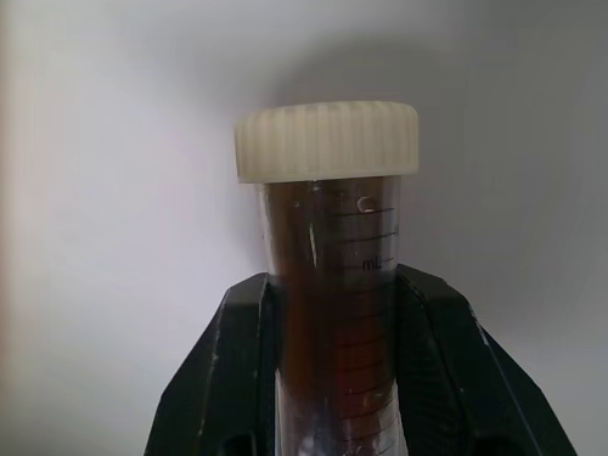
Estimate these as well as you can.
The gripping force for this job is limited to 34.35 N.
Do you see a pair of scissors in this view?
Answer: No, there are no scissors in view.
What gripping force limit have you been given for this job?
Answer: 34.35 N
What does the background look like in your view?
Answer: It is a plain, pale whitish-grey surface with soft shading.
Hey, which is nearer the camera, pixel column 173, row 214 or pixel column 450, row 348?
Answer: pixel column 450, row 348
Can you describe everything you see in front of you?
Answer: I see a clear tube with dark graduation marks and a ridged, off-white cap, and it looks brown inside. My two black gripper fingers are on either side of it. Behind it is a plain, pale background with soft shadows.
